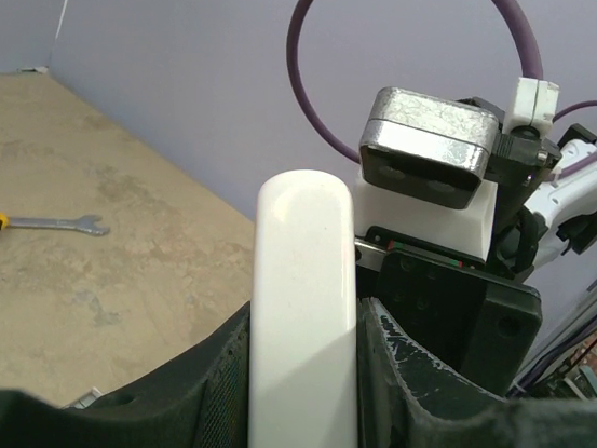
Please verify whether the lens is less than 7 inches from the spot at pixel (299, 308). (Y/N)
Y

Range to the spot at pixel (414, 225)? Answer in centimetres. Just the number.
19.6

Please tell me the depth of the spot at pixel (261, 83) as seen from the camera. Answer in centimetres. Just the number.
76.5

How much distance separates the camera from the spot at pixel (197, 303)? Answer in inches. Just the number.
23.5

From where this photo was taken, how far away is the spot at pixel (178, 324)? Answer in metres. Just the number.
0.557

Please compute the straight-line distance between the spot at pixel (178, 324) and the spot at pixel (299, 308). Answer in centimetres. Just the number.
47.1

